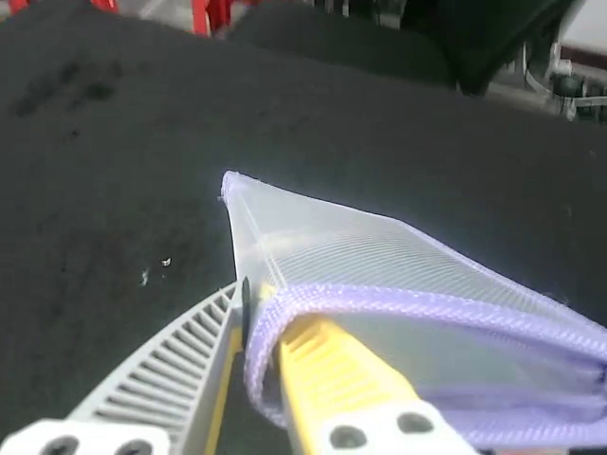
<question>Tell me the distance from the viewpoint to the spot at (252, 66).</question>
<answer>Roughly 0.392 m.</answer>
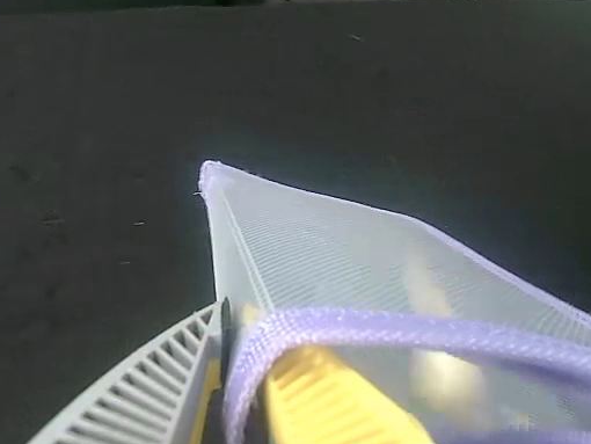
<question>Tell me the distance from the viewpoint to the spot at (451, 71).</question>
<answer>Roughly 0.360 m.</answer>
